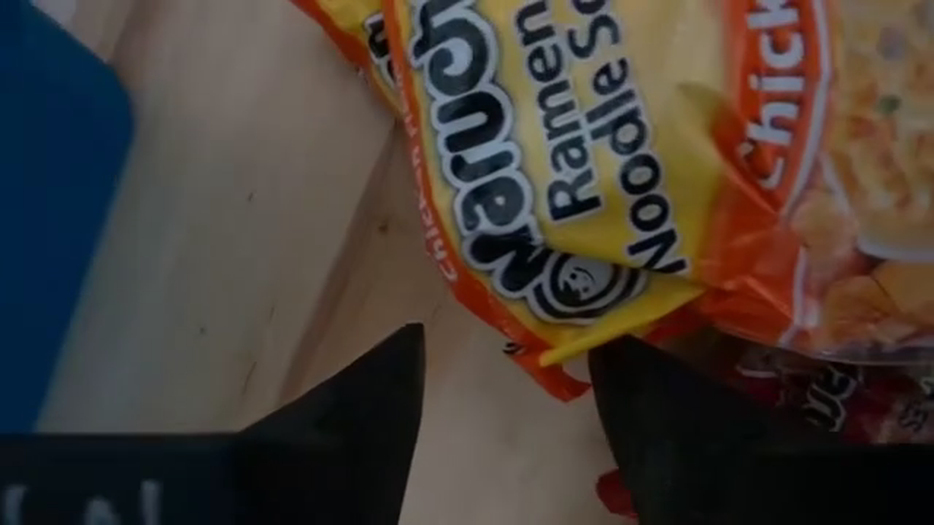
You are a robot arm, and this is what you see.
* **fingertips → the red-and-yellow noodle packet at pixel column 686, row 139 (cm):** 6
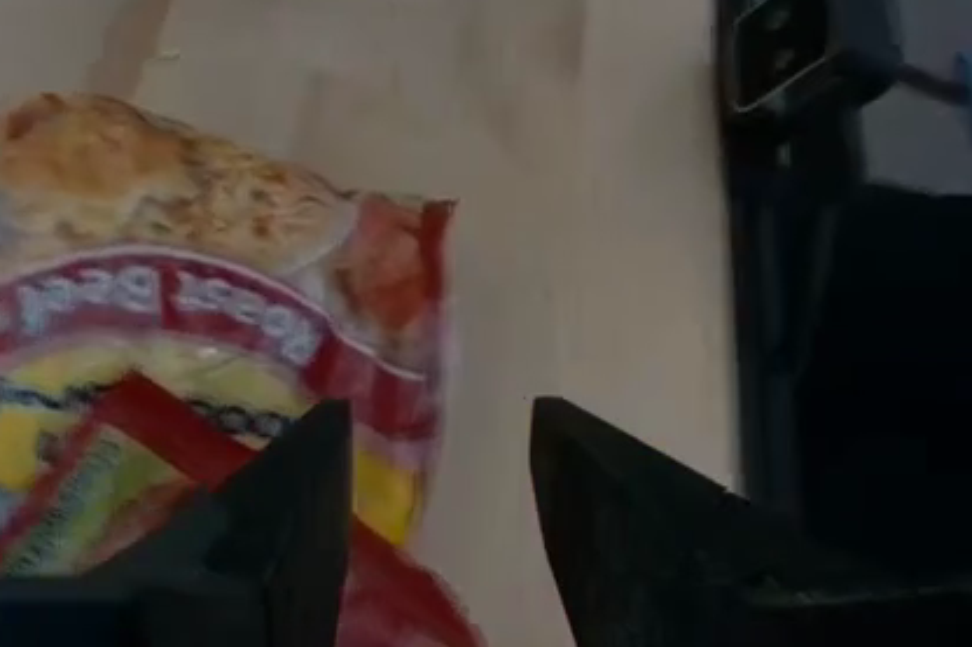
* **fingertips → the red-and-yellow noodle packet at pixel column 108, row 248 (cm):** 8
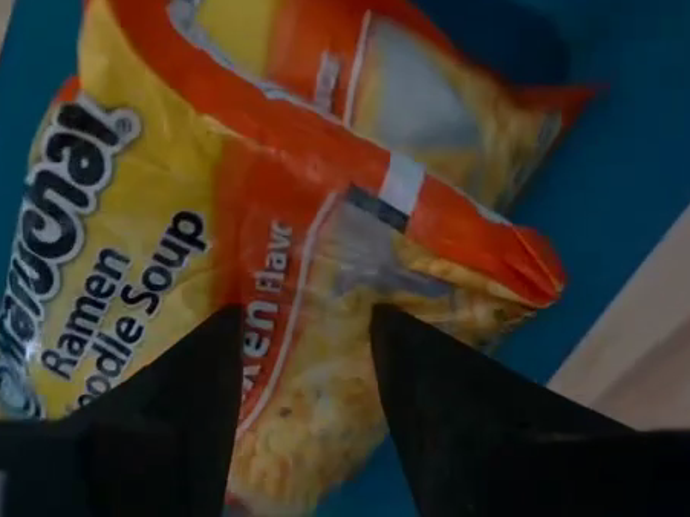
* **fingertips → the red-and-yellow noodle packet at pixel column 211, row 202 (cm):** 4
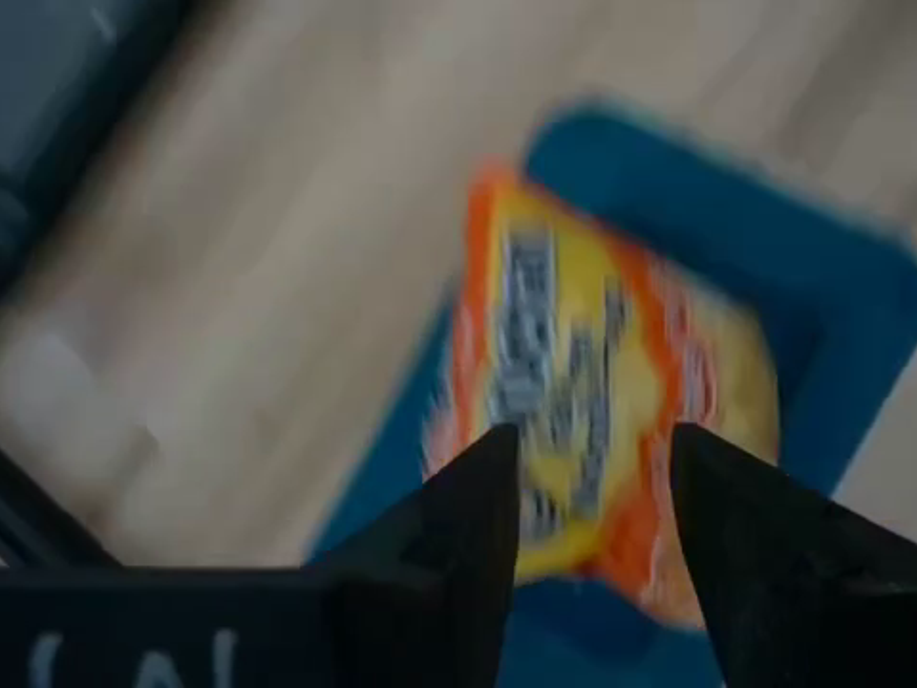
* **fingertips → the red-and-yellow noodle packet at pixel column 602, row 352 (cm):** 5
